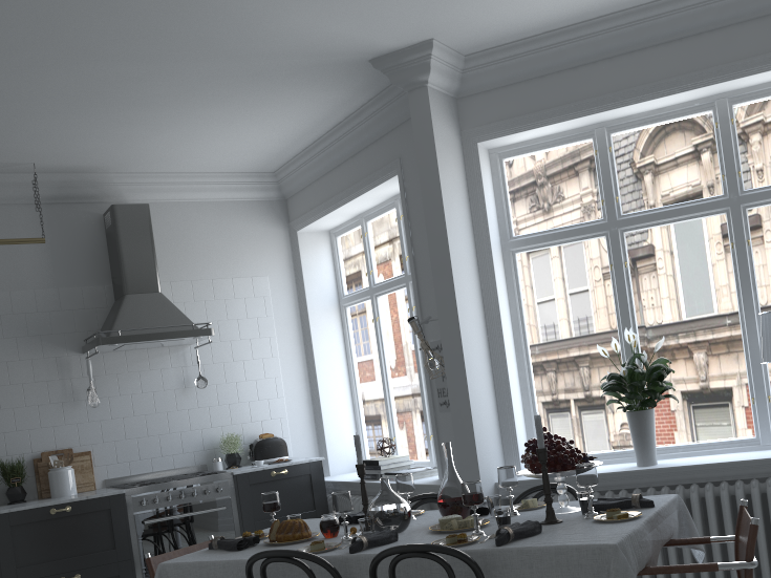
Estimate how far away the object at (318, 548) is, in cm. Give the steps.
Endpoints: (293, 548), (343, 543)
True size: about 20.3 cm
Size in the image = sqrt((343 - 293)^2 + (548 - 543)^2) = 50 px
Focal length: about 930 px
Distance from the camera = focal length * true size / size in the image = 930 * 20.3 / 50 = 377.6 cm
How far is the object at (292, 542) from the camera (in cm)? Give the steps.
Endpoints: (261, 542), (322, 537)
True size: about 27.4 cm
Size in the image = sqrt((322 - 261)^2 + (542 - 537)^2) = 61 px
Distance from the camera = focal length * true size / size in the image = 930 * 27.4 / 61 = 417.7 cm
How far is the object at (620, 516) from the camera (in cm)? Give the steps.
Endpoints: (593, 516), (641, 515)
True size: about 18.4 cm
Size in the image = sqrt((641 - 593)^2 + (516 - 515)^2) = 48 px
Distance from the camera = focal length * true size / size in the image = 930 * 18.4 / 48 = 356.5 cm
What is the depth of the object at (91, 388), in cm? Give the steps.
Endpoints: (90, 354), (91, 407)
True size: about 39.0 cm
Size in the image = sqrt((91 - 90)^2 + (407 - 354)^2) = 53 px
Distance from the camera = focal length * true size / size in the image = 930 * 39.0 / 53 = 684.3 cm
